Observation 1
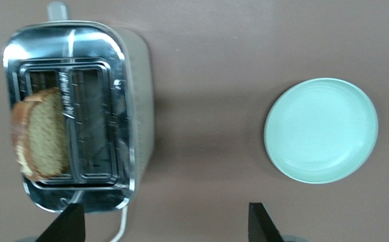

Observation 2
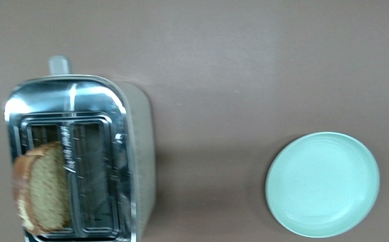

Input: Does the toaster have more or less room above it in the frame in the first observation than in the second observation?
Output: Less
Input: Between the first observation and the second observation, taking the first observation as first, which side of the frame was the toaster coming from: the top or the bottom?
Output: The top
